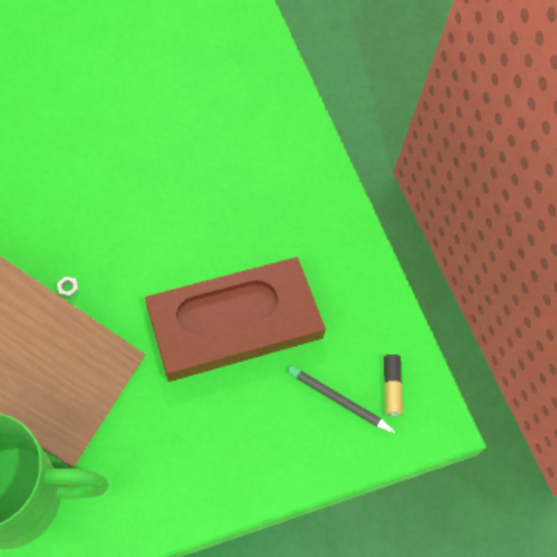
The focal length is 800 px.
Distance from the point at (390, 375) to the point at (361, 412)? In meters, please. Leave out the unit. 0.039
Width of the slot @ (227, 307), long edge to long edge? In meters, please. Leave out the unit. 0.036
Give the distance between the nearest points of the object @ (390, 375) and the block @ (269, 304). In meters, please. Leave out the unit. 0.052
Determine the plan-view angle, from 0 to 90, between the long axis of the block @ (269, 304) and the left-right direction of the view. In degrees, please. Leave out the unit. 19
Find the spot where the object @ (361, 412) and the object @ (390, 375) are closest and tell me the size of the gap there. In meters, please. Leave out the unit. 0.004
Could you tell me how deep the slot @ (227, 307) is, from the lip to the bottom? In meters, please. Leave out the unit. 0.008
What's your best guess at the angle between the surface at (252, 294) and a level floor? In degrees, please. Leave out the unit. 1
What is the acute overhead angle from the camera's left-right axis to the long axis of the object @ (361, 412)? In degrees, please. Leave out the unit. 31
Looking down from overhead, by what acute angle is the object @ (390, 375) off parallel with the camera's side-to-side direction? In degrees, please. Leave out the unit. 88
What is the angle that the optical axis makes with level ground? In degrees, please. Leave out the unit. 63
